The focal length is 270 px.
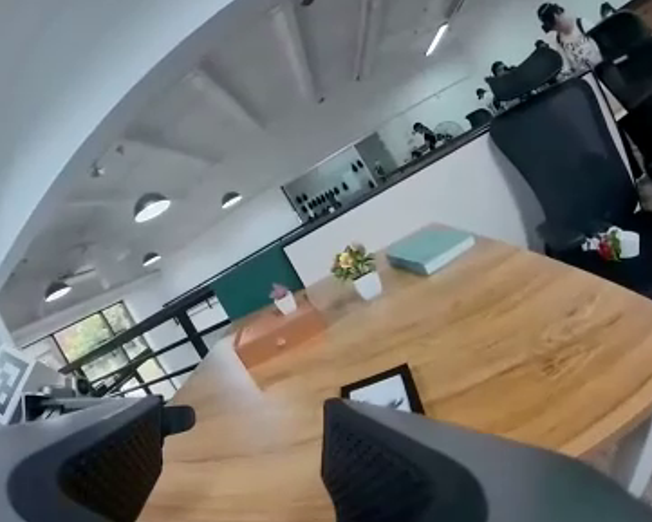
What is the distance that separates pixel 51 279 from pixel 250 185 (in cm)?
473.4

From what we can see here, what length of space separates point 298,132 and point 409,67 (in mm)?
2853

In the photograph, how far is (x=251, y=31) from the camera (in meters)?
2.839

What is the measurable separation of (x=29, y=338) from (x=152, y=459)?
5989 millimetres

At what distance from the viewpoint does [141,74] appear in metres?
1.066

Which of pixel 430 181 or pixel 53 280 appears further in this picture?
pixel 53 280

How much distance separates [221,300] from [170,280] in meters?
5.755

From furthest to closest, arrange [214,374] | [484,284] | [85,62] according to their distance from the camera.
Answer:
1. [85,62]
2. [214,374]
3. [484,284]

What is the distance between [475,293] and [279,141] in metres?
6.155

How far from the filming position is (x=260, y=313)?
3.913 ft

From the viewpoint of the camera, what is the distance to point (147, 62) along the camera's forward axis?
105.3 centimetres

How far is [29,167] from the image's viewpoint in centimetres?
117.0

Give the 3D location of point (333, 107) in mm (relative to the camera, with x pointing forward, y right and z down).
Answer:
(5788, 299, -3396)

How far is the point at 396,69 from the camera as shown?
5509mm

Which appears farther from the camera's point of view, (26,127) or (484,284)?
(26,127)

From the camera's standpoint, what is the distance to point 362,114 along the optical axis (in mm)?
5797

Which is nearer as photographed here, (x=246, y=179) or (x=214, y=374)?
(x=214, y=374)

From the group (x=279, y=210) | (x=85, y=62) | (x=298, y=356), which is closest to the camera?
(x=298, y=356)

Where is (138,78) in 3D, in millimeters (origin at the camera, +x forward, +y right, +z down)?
(1070, -930, -1014)

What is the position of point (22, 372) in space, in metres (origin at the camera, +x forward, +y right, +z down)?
(0.123, -0.240, 0.096)

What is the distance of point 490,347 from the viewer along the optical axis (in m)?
0.378

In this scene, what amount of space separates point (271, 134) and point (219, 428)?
243.00 inches

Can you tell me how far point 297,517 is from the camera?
240 millimetres
